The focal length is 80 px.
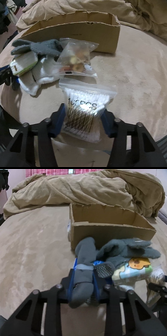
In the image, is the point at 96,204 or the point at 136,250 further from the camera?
the point at 96,204

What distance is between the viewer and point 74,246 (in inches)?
6.42

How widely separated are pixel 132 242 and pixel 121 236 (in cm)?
3.6

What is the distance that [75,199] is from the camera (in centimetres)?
32.0

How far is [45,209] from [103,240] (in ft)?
1.133

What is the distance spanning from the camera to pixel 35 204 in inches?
13.04

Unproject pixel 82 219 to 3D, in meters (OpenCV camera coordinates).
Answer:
(-0.004, -0.102, 0.231)

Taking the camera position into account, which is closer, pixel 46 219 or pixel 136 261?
pixel 136 261

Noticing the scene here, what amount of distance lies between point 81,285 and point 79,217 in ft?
0.649

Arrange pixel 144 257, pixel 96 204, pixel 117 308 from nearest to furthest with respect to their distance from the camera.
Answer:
1. pixel 117 308
2. pixel 144 257
3. pixel 96 204

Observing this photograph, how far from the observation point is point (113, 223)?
254 mm

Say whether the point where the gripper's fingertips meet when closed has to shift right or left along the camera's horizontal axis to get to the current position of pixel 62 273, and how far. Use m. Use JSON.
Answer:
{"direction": "left", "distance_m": 0.038}

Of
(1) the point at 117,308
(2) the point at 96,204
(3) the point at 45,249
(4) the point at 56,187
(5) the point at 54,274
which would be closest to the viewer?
(1) the point at 117,308

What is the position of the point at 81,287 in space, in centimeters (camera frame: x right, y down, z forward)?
(-0.2, 4.4, 9.0)

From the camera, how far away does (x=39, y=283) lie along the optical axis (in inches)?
4.87

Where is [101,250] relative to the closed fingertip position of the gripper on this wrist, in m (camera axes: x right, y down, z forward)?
(0.032, -0.037, 0.001)

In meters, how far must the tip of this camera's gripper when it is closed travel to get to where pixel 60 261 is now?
0.053

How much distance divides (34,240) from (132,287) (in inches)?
9.79

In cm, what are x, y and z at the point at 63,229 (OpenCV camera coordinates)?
(-5.8, -6.7, 21.9)

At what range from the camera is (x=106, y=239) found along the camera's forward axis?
156 millimetres

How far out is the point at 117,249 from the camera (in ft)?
0.409

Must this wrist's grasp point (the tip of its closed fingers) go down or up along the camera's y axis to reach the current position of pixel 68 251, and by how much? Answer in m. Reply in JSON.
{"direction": "up", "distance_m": 0.036}

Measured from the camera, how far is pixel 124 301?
0.212 feet

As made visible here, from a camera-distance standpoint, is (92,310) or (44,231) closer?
(92,310)

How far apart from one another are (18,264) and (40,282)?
0.078 meters

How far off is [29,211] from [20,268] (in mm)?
361

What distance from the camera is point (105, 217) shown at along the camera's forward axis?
0.775 feet
